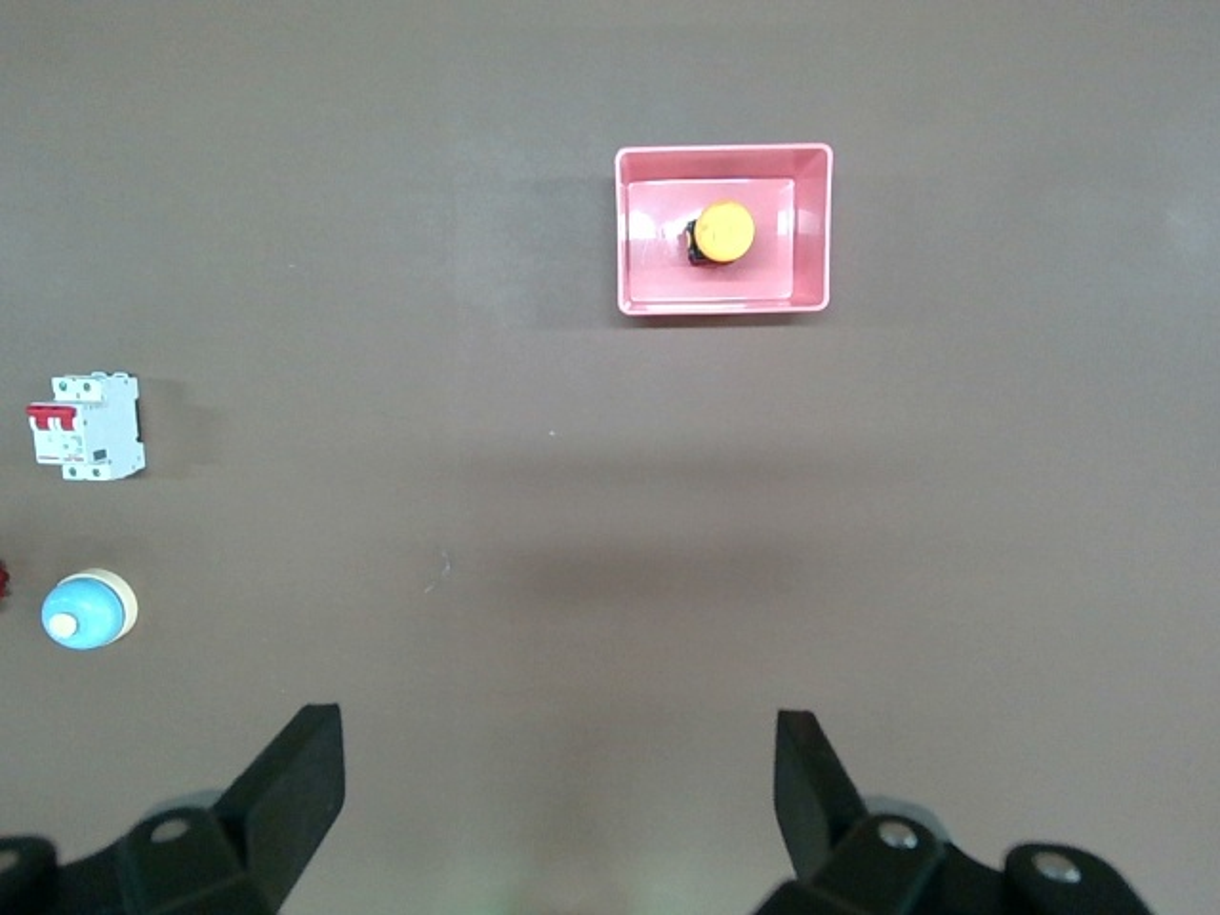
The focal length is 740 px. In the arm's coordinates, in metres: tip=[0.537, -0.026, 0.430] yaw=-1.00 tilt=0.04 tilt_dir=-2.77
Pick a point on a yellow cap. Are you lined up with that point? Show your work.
Yellow cap: pixel (727, 223)
Spot straight below the gripper: (600, 450)
Gap right in the picture ≈ 0.087 m
Gap up in the picture ≈ 0.161 m
Picture right, in the arm's axes = (cos(yaw), sin(yaw)) = (cos(-1.00), sin(-1.00)) = (0.540, -0.841)
Picture up, in the arm's axes = (-sin(yaw), cos(yaw)) = (0.841, 0.540)
Move = gap right × picture right + gap up × picture up = 0.087 × (0.540, -0.841) + 0.161 × (0.841, 0.540) = (0.182, 0.014) m
New position = tip + move = (0.537, -0.026) + (0.182, 0.014) = (0.719, -0.012) m
Length of the move = √(0.182² + 0.014²) = 0.183 m
Lined up (within 0.02 m)? 0.183 ≥ 0.02, so no
